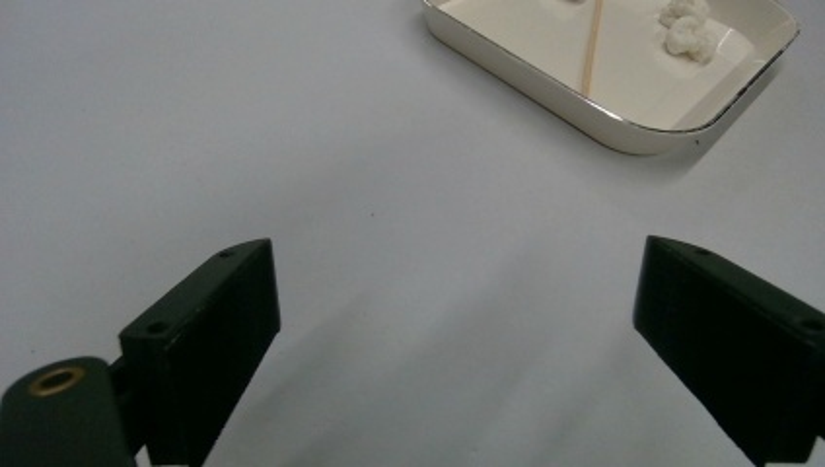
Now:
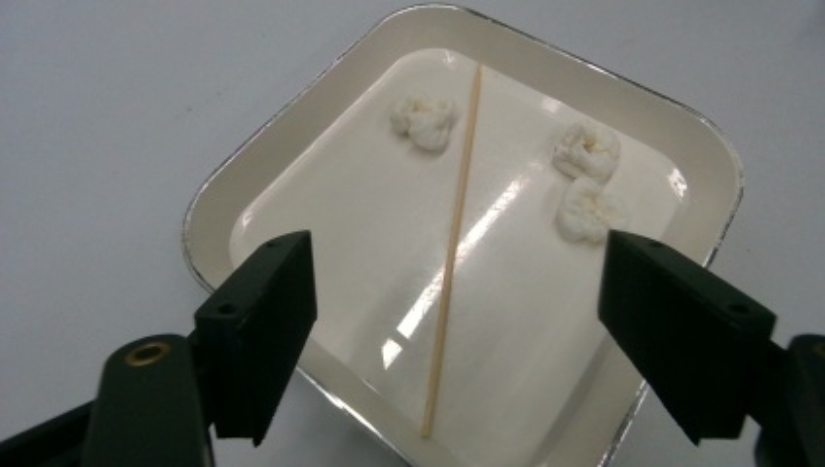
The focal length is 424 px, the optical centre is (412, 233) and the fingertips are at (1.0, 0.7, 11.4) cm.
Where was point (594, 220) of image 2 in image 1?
[695, 37]
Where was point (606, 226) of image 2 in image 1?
[704, 40]
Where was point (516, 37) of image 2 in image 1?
out of view
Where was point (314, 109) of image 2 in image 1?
out of view
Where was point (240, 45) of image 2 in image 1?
out of view
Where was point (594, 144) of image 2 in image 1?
[693, 5]
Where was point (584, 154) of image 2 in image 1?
[688, 5]
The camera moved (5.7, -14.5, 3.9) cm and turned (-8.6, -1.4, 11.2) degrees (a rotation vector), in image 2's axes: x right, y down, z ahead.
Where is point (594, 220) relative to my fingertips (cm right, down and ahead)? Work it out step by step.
Match in image 1: (695, 37)
Lens distortion: small
Corrected for the turn = (695, 37) rotated by (8.6, 1.4, -11.2) degrees = (684, -111)
Disparity in y = -111 - 220 = -331 px
Pixels from centre = -111 - 233 = -344 px
Depth = (focal length * move down - pixels from centre * move ahead) / disparity = (424 * (-14.5) - (-344) * 3.9) / (-331) = (-6148 - (-1341.6)) / (-331) = -4806.4 / (-331) = 14.5 cm
Right of the camera = (x - centre x) * depth / focal length = (594 - 412) * 14.5 / 424 = 6.2 cm
Down from the camera = (y - centre y) * depth / focal length = (220 - 233) * 14.5 / 424 = -0.4 cm
Offset = (right, down, depth) - fingertips = (6.2, -0.4, 14.5) - (1.0, 0.7, 11.4) = (5.2, -1.1, 3.1) cm
Between the fingers? no
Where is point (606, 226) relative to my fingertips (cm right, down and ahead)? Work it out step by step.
Match in image 1: (704, 40)
Lens distortion: small
Corrected for the turn = (704, 40) rotated by (8.6, 1.4, -11.2) degrees = (694, -110)
Disparity in y = -110 - 226 = -336 px
Pixels from centre = -110 - 233 = -343 px
Depth = (focal length * move down - pixels from centre * move ahead) / disparity = (424 * (-14.5) - (-343) * 3.9) / (-336) = (-6148 - (-1337.7)) / (-336) = -4810.3 / (-336) = 14.3 cm
Right of the camera = (x - centre x) * depth / focal length = (606 - 412) * 14.3 / 424 = 6.5 cm
Down from the camera = (y - centre y) * depth / focal length = (226 - 233) * 14.3 / 424 = -0.2 cm
Offset = (right, down, depth) - fingertips = (6.5, -0.2, 14.3) - (1.0, 0.7, 11.4) = (5.5, -0.9, 2.9) cm
Between the fingers? no
